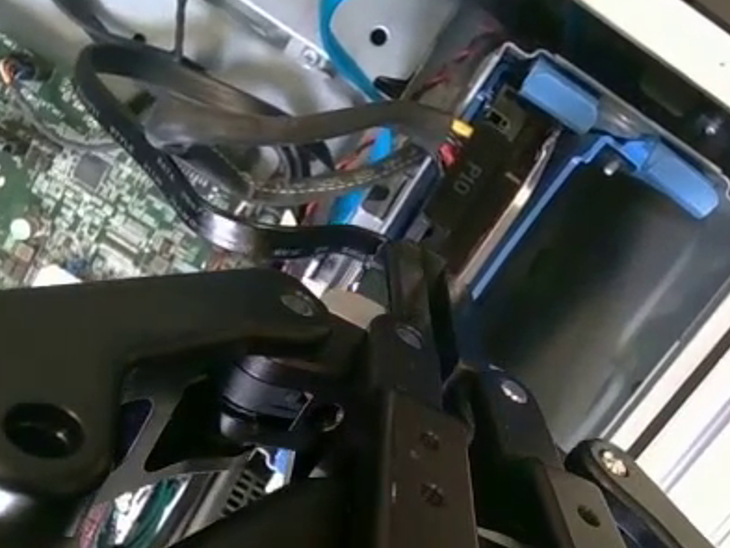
Depth ordering question: the spot at pixel (509, 522) in front of the spot at pixel (621, 320) relative to the camera? Write 1 for yes and 0 for no.
1
Which is nearer in depth, the spot at pixel (353, 179) or the spot at pixel (346, 353)?
That would be the spot at pixel (346, 353).
Need depth of the spot at pixel (350, 495) from the camera.
Estimated at 8.7 centimeters.
So how far away from us is the spot at pixel (205, 38) in this picture?
30.2 centimeters or so.
